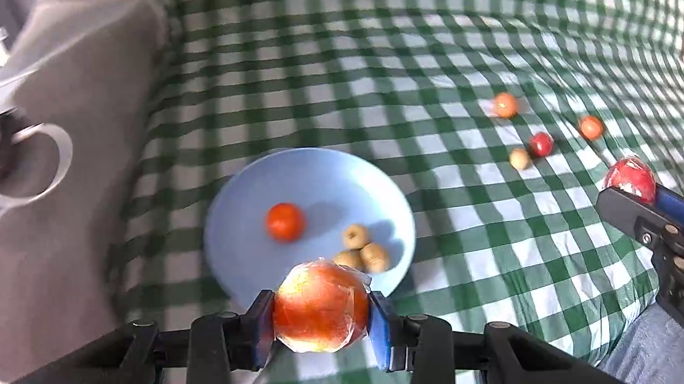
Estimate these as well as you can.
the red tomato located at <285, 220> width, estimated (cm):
3.9
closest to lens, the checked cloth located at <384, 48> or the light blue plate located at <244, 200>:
light blue plate
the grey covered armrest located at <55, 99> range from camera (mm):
284
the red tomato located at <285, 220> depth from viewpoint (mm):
353
